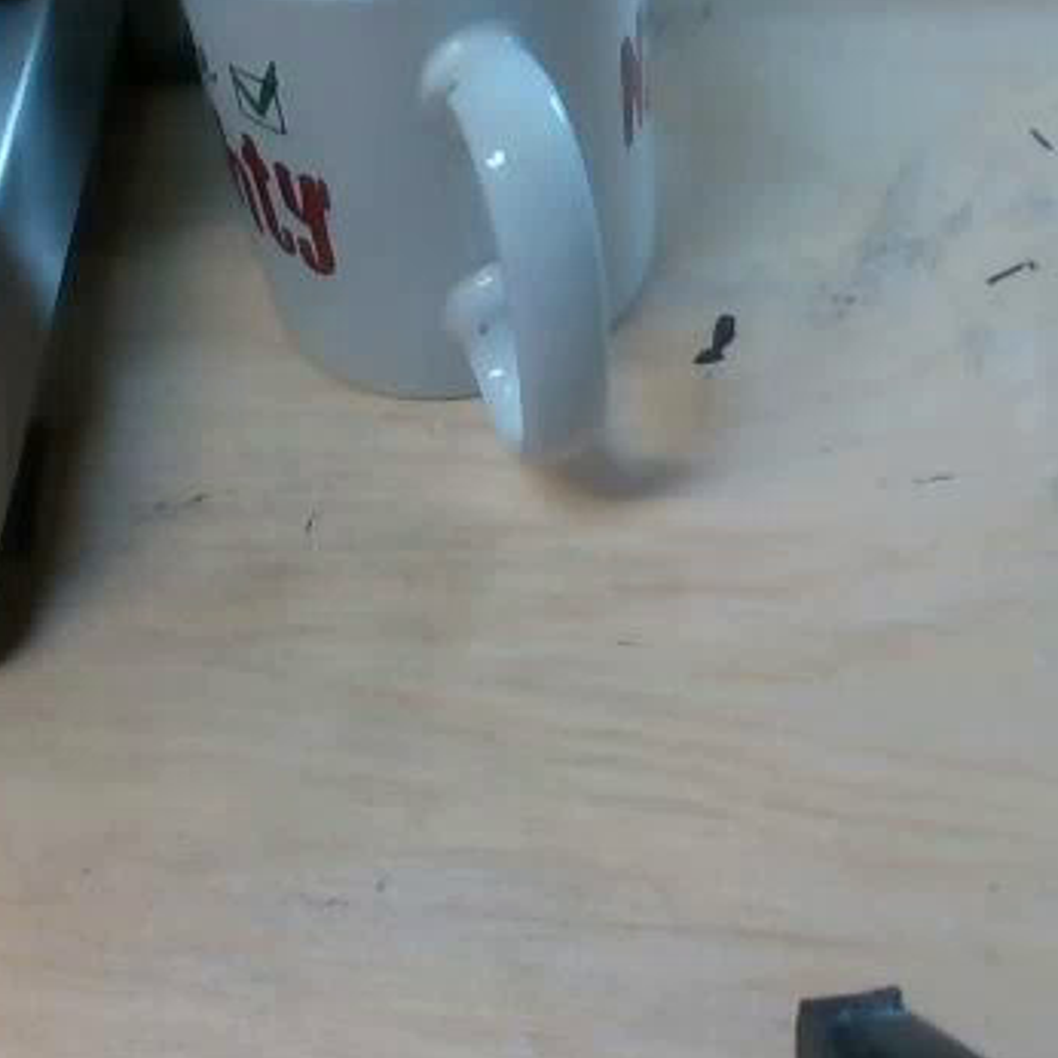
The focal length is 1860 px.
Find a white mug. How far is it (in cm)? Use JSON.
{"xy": [438, 148], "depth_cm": 31.3}
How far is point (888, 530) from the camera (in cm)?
33.0
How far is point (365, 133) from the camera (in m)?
0.313
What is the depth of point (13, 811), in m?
0.337
